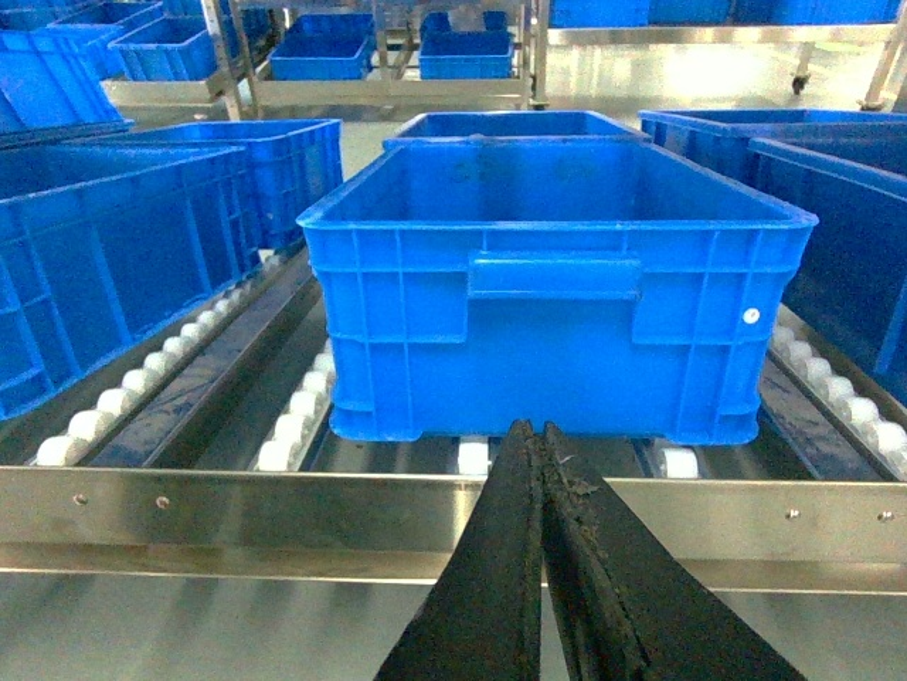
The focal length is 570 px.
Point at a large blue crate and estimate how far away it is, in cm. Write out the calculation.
Pixel: (584, 284)
Endpoints: (323, 287), (780, 292)
Size in the image = √((780 − 323)² + (292 − 287)²) = 457 px
True size ≈ 28.9 cm
Depth = focal length × true size ÷ size in the image = 570 × 28.9 ÷ 457 = 36.0 cm
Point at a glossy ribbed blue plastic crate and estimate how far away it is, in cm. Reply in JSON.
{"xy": [294, 169], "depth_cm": 87.9}
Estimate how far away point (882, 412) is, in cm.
50.8
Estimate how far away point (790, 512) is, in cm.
35.7
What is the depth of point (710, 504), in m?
0.35
